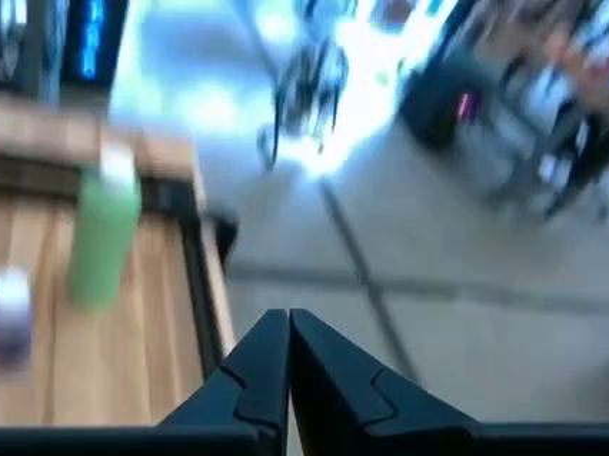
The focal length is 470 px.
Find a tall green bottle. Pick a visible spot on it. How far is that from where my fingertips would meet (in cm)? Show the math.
Where the fingertips would meet: pixel (298, 332), depth ≈ 10.9 cm
Tall green bottle: pixel (107, 190), depth ≈ 37.1 cm
Ahead = object depth − fingertip depth = 37.1 − 10.9 = 26.2 cm
Right of the fingertips ≈ -12.7 cm
Down from the fingertips ≈ -6.8 cm
Distance = √(ahead² + right² + down²) = √(26.2² + (-12.7)² + (-6.8)²) = 29.9 cm
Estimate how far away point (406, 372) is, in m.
1.756
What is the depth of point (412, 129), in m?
3.246
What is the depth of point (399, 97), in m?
3.658
